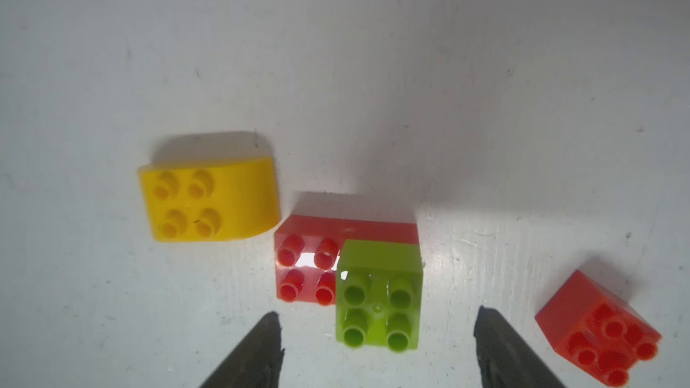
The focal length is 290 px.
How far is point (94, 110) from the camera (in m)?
0.138
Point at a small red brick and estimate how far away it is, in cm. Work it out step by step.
Location: (597, 337)
Edges: (571, 363), (625, 302)
Span in pixels = √((625 - 571)² + (363 - 302)²) = 81 px
True span ≈ 3.4 cm
Depth = focal length × true span / span in pixels = 290 × 3.4 / 81 = 12.2 cm
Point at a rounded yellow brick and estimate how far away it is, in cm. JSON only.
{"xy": [208, 199], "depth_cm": 12.5}
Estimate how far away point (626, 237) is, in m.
0.130
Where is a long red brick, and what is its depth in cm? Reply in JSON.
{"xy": [308, 265], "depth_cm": 12.7}
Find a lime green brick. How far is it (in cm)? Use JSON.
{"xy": [379, 295], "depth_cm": 10.8}
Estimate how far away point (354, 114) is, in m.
0.129
